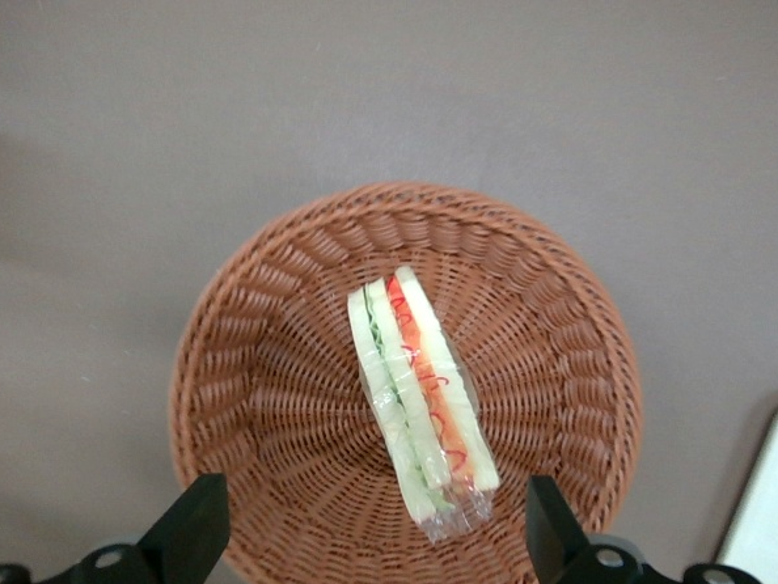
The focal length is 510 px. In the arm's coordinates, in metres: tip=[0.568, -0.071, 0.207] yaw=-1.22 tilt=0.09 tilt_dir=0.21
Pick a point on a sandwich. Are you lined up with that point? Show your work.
Sandwich: pixel (419, 392)
Spot straight below the gripper: (392, 404)
Offset right in the image: about 0.014 m
Offset up in the image: about 0.007 m
Image right, in the arm's axes = (cos(yaw), sin(yaw)) = (cos(-1.22), sin(-1.22)) = (0.344, -0.939)
Image up, in the arm's axes = (-sin(yaw), cos(yaw)) = (0.939, 0.344)
Move = offset right * image right + offset up * image up = 0.014 * (0.344, -0.939) + 0.007 * (0.939, 0.344) = (0.011, -0.011) m
New position = tip + move = (0.568, -0.071) + (0.011, -0.011) = (0.579, -0.082) m
Distance to move = sqrt(0.011^2 + (-0.011)^2) = 0.016 m
Lined up (within 0.02 m)? 0.016 < 0.02, so yes
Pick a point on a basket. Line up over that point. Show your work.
Basket: pixel (257, 392)
Spot straight below the gripper: (392, 404)
Offset right in the image: about -0.099 m
Offset up in the image: about -0.012 m, after correcting for the viewing angle (in raw pixels, the point is above the landing spot)
Image right, in the arm's axes = (cos(yaw), sin(yaw)) = (cos(-1.22), sin(-1.22)) = (0.344, -0.939)
Image up, in the arm's axes = (-sin(yaw), cos(yaw)) = (0.939, 0.344)
Move = offset right * image right + offset up * image up = -0.099 * (0.344, -0.939) + (-0.012) * (0.939, 0.344) = (-0.045, 0.089) m
New position = tip + move = (0.568, -0.071) + (-0.045, 0.089) = (0.523, 0.018) m
Distance to move = sqrt((-0.045)^2 + 0.089^2) = 0.100 m
Lined up before the move (within 0.02 m)? 0.100 >= 0.02, so no
